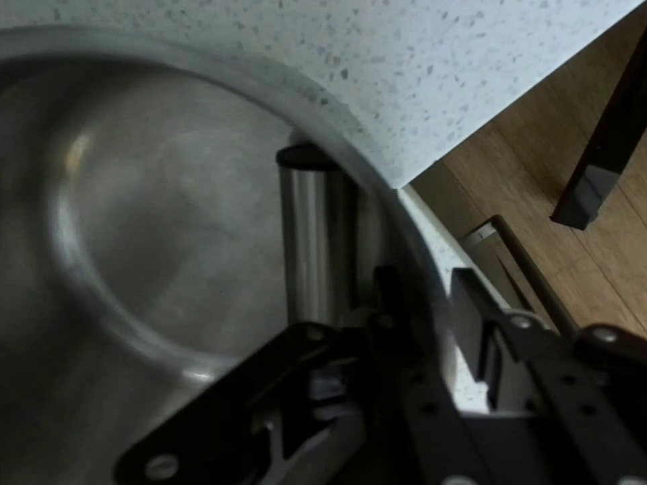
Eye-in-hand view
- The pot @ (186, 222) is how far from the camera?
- 23.1 cm
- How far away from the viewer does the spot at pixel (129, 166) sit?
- 22.1 cm
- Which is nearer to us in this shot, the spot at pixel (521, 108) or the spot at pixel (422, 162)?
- the spot at pixel (422, 162)
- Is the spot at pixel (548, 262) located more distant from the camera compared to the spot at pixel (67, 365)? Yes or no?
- yes
